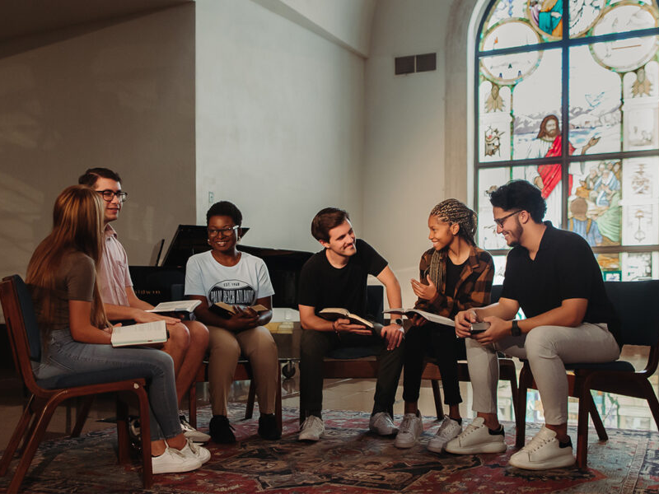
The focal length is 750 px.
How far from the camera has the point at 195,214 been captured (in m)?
6.65

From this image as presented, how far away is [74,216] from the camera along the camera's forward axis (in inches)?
102

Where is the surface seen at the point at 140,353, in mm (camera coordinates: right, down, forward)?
(-677, 382, 2690)

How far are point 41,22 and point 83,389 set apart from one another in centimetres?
567

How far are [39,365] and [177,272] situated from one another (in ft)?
8.77

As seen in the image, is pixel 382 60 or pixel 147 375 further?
pixel 382 60

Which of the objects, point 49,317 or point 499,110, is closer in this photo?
point 49,317

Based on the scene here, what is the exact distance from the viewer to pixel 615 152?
338 inches

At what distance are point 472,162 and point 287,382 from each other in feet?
14.1

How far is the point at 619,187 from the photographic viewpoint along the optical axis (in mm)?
8582

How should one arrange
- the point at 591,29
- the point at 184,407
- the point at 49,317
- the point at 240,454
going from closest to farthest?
the point at 49,317 → the point at 240,454 → the point at 184,407 → the point at 591,29

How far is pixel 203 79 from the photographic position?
6774 mm

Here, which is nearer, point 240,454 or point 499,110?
point 240,454

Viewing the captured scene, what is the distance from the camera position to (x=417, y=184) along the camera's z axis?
30.1 ft

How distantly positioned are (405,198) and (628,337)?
241 inches

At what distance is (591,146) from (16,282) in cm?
756

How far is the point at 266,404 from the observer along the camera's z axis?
11.3ft

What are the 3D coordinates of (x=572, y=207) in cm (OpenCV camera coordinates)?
(280, -46, 874)

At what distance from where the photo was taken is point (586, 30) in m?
8.76

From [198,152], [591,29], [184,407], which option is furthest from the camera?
[591,29]

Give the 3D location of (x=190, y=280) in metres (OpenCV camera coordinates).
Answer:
(-0.67, 0.16, 3.62)

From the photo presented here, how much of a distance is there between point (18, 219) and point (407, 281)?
14.5 feet

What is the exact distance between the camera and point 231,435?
3.39 m
